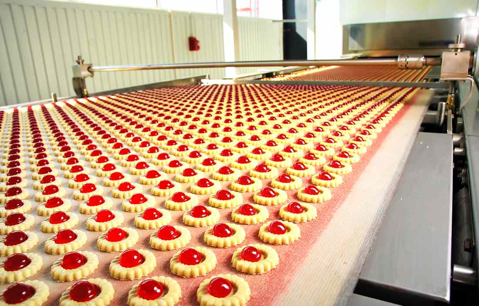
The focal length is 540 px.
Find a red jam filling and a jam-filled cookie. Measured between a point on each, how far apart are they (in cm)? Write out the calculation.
Red jam filling: at (84, 291), depth ≈ 58.0 cm
Jam-filled cookie: at (255, 258), depth ≈ 61.4 cm
Offset in the image plane ≈ 18.7 cm
Depth offset = 61.4 - 58.0 = 3.4 cm
Total distance = √(offset in the image plane² + depth offset²) = √(18.7² + 3.4²) = 19.0 cm
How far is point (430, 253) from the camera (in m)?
0.627
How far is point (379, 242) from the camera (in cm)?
64.3
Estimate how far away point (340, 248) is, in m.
0.631
